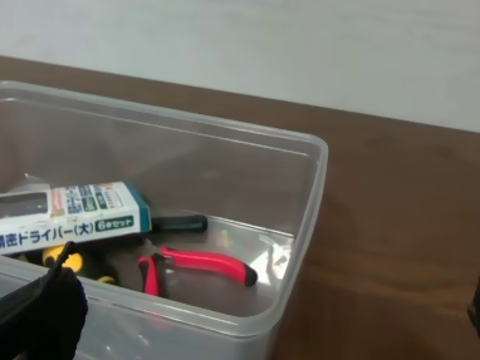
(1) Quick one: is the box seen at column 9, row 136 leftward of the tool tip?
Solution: yes
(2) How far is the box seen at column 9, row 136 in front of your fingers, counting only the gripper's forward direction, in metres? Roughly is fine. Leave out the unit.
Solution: 0.28
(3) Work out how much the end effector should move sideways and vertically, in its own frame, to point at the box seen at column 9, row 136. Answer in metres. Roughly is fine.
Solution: left: 0.25, down: 0.07
